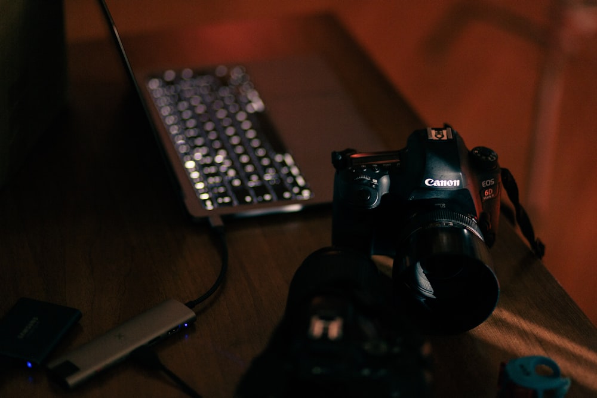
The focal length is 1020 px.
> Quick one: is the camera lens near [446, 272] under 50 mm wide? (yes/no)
No
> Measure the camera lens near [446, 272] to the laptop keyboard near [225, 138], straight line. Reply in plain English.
Approximately 344 mm.
